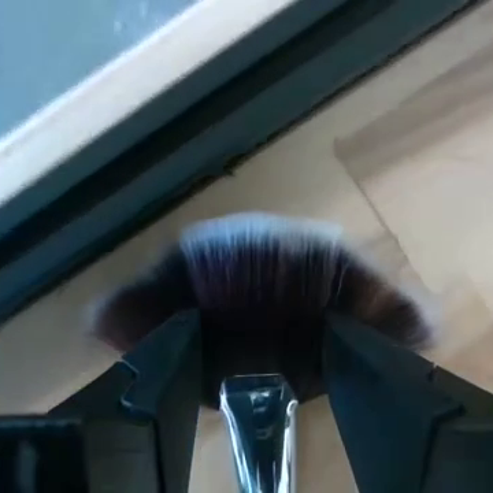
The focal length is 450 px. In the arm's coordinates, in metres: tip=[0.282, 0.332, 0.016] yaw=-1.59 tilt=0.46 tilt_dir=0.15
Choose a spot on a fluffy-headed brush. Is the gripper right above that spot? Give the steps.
Fluffy-headed brush: pixel (264, 269)
Where the gripper would land: (268, 327)
Error right in the image: about -0.001 m
Error up in the image: about 0.014 m
Image right, in the arm's axes = (cos(yaw), sin(yaw)) = (cos(-1.59), sin(-1.59)) = (-0.019, -1.000)
Image up, in the arm's axes = (-sin(yaw), cos(yaw)) = (1.000, -0.019)
Move = error right * image right + error up * image up = -0.001 * (-0.019, -1.000) + 0.014 * (1.000, -0.019) = (0.014, 0.001) m
Goal = tip + move = (0.282, 0.332) + (0.014, 0.001) = (0.296, 0.333) m
Distance to move = sqrt(0.014^2 + 0.001^2) = 0.014 m
Lined up (within 0.02 m)? 0.014 < 0.02, so yes
